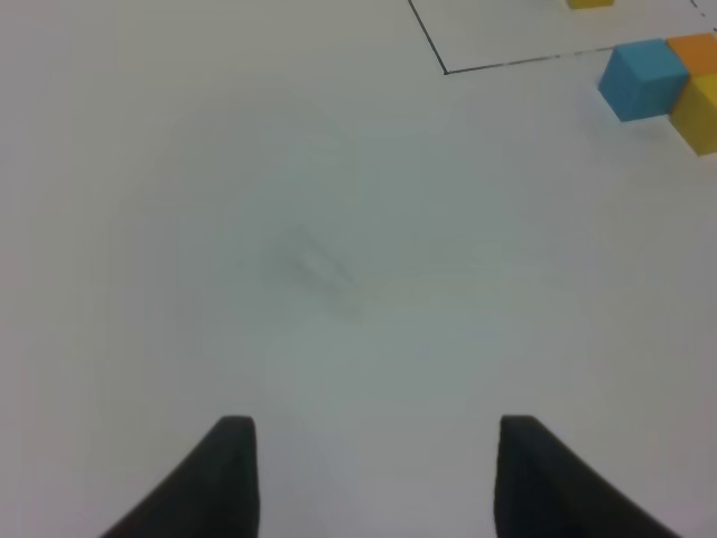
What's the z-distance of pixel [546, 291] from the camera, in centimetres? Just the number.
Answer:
42.1
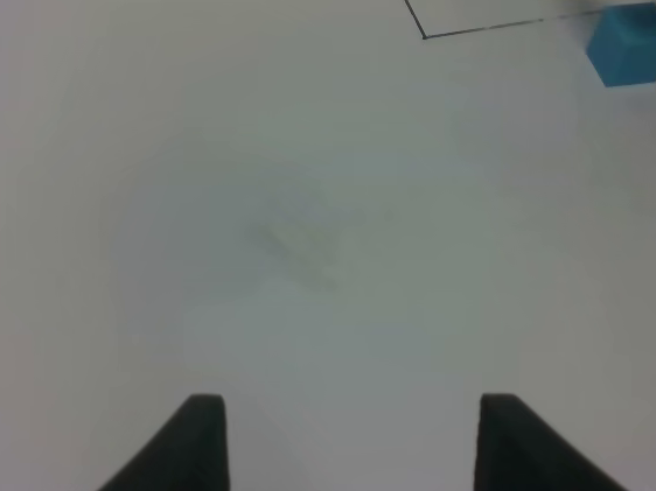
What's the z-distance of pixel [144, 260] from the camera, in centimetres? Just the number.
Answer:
41.7
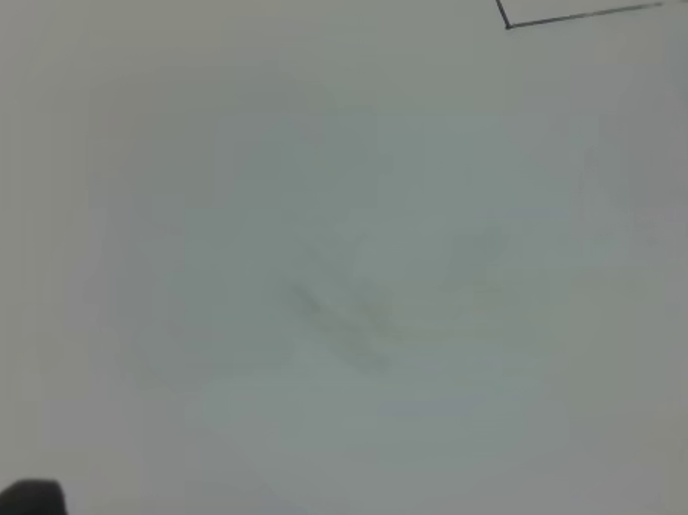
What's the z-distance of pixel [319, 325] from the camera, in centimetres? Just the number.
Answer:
43.6
